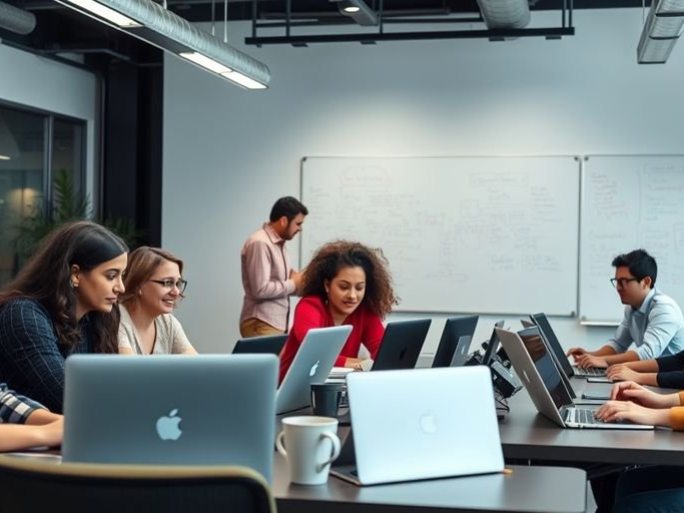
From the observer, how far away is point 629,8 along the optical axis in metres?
6.78

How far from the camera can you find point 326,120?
728cm

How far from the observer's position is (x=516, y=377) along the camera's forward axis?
3.89 meters

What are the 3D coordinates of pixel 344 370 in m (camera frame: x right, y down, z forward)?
(0.01, 0.42, 3.81)

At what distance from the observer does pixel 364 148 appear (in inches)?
283

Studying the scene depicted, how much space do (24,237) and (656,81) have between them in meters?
4.38

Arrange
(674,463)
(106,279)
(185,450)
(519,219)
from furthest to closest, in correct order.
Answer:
(519,219) > (106,279) > (674,463) > (185,450)

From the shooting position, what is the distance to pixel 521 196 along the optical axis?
22.7 feet

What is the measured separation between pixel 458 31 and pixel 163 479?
5.38m

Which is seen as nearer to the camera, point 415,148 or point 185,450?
point 185,450

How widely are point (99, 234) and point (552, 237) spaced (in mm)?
4352

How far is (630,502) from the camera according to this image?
2.83m

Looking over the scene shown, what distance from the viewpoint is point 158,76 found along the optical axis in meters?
7.99

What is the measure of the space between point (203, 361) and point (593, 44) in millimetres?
5664

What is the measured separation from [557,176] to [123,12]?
3399mm

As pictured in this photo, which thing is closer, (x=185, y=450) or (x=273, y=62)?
(x=185, y=450)

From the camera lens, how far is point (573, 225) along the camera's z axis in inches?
269

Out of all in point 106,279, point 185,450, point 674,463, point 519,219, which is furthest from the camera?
point 519,219

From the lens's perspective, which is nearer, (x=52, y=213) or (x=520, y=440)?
(x=520, y=440)

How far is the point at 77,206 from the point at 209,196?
95 centimetres

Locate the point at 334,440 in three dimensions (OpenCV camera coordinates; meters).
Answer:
(-0.01, 0.33, 1.87)

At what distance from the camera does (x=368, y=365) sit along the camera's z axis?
13.1ft

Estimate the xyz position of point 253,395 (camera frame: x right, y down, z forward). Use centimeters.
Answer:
(-15, 24, 178)
